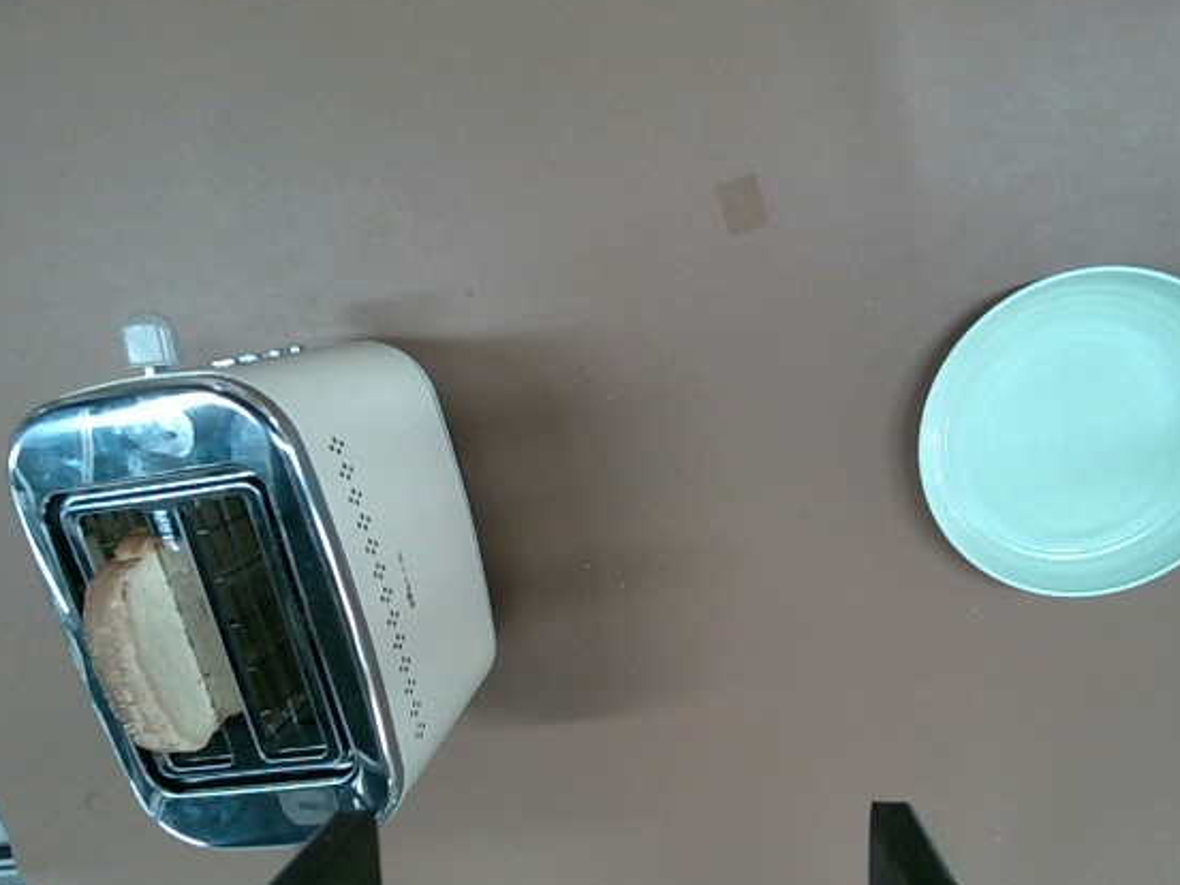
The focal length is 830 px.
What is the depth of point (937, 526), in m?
0.537
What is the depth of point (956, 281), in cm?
49.1
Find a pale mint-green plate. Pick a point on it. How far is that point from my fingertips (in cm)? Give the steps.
Where the fingertips would meet: pixel (630, 824), depth ≈ 16.4 cm
Pale mint-green plate: pixel (1091, 439), depth ≈ 50.5 cm
Ahead = object depth - fingertip depth = 50.5 - 16.4 = 34.1 cm
Right of the fingertips ≈ 26.1 cm
Down from the fingertips ≈ -10.6 cm
Distance = √(ahead² + right² + down²) = √(34.1² + 26.1² + (-10.6)²) = 44.2 cm
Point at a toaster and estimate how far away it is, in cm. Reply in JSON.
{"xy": [293, 469], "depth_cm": 37.0}
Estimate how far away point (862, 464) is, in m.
0.529
